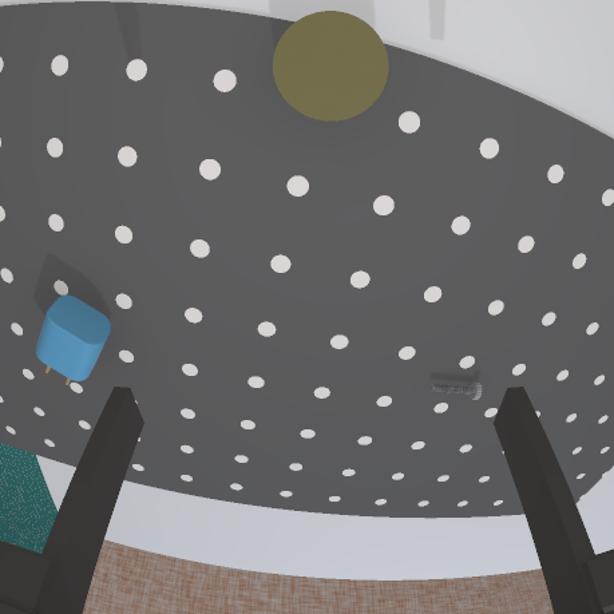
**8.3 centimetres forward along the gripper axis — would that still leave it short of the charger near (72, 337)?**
no

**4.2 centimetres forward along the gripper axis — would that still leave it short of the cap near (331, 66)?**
yes

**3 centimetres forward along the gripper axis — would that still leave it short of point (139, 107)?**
yes

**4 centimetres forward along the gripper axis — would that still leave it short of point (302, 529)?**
yes

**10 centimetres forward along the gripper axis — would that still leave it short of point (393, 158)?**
no

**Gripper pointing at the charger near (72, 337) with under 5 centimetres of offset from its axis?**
no

